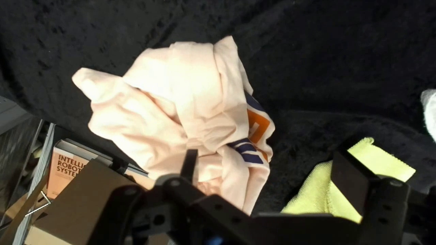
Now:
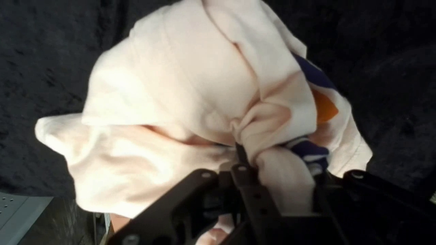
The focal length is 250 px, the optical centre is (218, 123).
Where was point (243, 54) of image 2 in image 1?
[221, 80]
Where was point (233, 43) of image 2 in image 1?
[219, 73]
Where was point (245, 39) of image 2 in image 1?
[225, 74]
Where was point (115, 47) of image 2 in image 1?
[158, 50]
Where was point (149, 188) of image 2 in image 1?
[138, 134]
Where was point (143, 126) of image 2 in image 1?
[150, 98]
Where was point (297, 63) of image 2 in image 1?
[245, 98]
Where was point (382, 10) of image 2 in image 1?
[293, 86]
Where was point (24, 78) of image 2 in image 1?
[86, 40]
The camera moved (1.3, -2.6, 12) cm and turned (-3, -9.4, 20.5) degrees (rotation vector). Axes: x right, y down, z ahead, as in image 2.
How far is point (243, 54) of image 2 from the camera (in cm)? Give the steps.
Match in image 1: (221, 80)
Lens distortion: small
With the camera's turn undone = (221, 80) rotated by (3, 9.4, -20.5) degrees = (244, 60)
Parallax in y = 60 - 54 = 6 px, too small to triangulate
Depth by eye ≈ 12.3 cm
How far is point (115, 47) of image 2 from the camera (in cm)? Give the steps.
Match in image 1: (158, 50)
Lens distortion: small
With the camera's turn undone = (158, 50) rotated by (3, 9.4, -20.5) degrees = (175, 57)
Parallax in x = 175 - 115 = 60 px
Pixels from centre = 175 - 218 = -43 px
Depth = (focal length × move right - pixels from centre × move ahead) / parallax = (250 × 1.3 - (-43) × 12) / 60 = (325 - (-516)) / 60 = 841 / 60 = 14.0 cm
